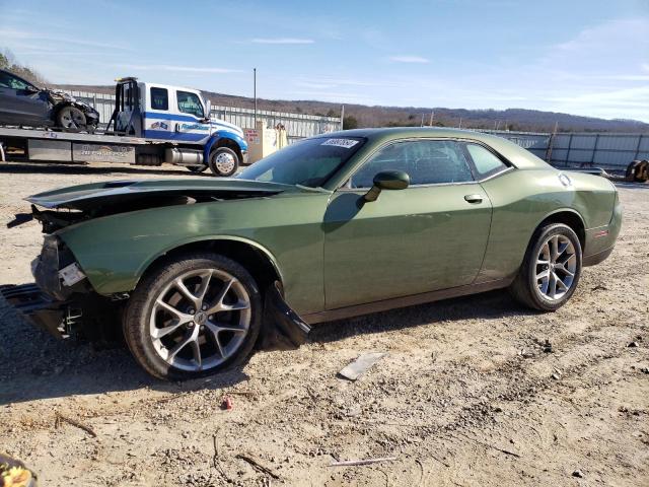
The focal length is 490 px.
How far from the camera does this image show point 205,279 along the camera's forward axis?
9.24 ft

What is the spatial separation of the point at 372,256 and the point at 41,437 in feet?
6.82

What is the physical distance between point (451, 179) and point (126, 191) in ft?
7.57

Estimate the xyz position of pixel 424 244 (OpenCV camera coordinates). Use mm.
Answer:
(705, 4, 3449)

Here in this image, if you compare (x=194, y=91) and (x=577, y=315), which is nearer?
(x=577, y=315)

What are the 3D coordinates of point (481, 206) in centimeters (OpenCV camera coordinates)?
(118, -28, 369)

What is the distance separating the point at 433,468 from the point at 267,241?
4.92ft

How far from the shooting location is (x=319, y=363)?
3.20 meters

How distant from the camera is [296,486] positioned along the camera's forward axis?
2068 millimetres

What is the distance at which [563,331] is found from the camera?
3895 millimetres

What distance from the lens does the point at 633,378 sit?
3158mm

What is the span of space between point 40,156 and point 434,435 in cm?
1357

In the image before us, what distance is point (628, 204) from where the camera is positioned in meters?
12.5

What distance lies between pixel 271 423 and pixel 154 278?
994 mm

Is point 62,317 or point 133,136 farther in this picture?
point 133,136

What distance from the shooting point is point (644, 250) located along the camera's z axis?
22.4 ft

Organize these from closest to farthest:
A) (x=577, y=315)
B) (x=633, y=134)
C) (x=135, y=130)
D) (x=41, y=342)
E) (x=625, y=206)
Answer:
(x=41, y=342) → (x=577, y=315) → (x=625, y=206) → (x=135, y=130) → (x=633, y=134)

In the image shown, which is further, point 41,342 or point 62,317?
point 41,342

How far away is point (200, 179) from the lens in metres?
3.32

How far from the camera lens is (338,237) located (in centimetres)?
310

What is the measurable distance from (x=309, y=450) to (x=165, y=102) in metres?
13.6

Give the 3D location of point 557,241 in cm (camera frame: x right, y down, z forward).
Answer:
(201, -1, 422)

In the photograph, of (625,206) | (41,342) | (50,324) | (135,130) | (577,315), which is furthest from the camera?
(135,130)
